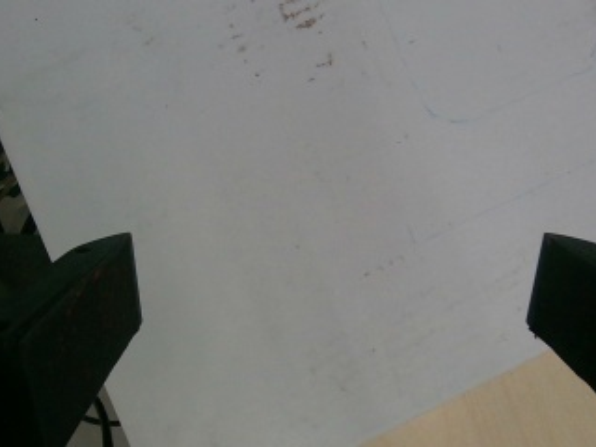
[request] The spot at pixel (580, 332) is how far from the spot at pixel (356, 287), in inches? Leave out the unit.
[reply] 8.9
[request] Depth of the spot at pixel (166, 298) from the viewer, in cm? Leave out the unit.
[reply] 29.1
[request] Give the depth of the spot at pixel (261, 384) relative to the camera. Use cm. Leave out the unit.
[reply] 29.6
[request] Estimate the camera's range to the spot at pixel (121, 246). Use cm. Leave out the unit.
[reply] 8.4
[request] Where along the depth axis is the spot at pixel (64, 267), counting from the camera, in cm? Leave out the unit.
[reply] 7.4
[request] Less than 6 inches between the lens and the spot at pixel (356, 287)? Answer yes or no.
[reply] no
